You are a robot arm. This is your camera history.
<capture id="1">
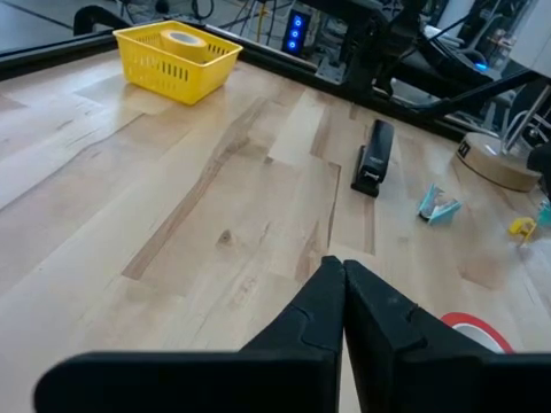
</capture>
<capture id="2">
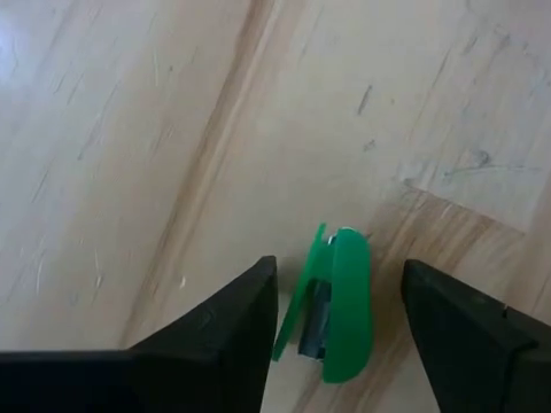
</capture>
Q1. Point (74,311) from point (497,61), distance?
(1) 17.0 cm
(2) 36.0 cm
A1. (1)

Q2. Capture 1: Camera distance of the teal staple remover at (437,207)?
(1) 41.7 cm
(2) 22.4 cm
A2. (1)

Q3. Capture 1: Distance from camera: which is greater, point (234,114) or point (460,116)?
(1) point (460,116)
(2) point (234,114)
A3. (1)

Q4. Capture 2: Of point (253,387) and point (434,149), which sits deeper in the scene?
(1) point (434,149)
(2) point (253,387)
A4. (1)

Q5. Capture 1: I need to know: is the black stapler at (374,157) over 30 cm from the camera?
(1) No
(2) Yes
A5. (2)

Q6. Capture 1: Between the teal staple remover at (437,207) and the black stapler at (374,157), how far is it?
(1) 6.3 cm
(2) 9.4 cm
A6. (2)

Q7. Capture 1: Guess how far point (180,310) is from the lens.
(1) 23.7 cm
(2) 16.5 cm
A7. (1)

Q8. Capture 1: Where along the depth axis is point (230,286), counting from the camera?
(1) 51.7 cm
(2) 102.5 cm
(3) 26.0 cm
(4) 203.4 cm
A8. (3)

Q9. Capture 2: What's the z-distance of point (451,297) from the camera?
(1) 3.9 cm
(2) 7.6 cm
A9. (2)

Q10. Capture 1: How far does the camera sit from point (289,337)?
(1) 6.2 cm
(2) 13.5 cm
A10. (1)

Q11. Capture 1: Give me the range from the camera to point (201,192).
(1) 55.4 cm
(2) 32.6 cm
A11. (2)

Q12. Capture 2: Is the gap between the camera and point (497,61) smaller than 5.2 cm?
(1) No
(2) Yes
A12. (1)

